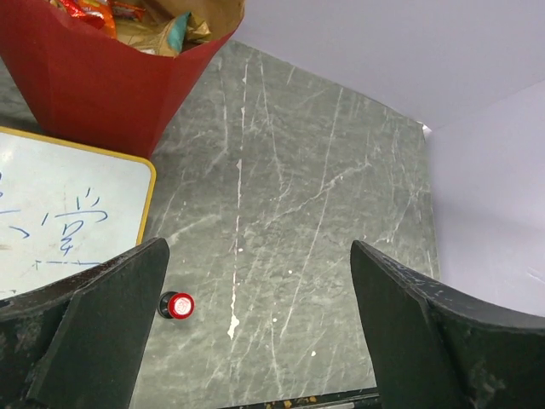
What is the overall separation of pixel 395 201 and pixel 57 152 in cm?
74.8

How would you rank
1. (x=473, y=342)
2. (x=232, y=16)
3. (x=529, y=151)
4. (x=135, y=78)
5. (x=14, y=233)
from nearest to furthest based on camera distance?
1. (x=473, y=342)
2. (x=135, y=78)
3. (x=14, y=233)
4. (x=232, y=16)
5. (x=529, y=151)

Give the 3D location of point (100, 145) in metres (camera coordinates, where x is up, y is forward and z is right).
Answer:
(0.083, 0.448, -0.232)

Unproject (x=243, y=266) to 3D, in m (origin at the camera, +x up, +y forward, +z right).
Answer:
(-0.107, 0.600, -0.050)

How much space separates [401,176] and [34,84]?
2.682 feet

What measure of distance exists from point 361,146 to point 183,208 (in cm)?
49.3

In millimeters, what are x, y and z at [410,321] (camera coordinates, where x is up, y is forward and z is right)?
(-32, 92, 38)

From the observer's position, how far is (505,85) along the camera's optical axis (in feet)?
2.69

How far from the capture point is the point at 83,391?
0.08 m

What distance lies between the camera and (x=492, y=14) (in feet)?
2.08

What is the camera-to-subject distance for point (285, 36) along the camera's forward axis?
720 millimetres

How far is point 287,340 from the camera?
609 mm

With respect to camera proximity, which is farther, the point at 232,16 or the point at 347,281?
the point at 347,281

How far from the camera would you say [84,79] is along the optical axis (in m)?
0.33

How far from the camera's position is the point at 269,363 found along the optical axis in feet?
1.91

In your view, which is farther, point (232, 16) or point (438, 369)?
point (232, 16)

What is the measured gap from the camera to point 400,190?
2.906 feet

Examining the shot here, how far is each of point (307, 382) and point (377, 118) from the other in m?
0.67

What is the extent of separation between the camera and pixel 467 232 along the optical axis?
888mm

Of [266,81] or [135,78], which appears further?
[266,81]

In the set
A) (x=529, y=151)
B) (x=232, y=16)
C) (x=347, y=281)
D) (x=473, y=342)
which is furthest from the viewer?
(x=529, y=151)

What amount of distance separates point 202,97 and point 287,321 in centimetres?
45.3

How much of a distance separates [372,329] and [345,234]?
25.07 inches
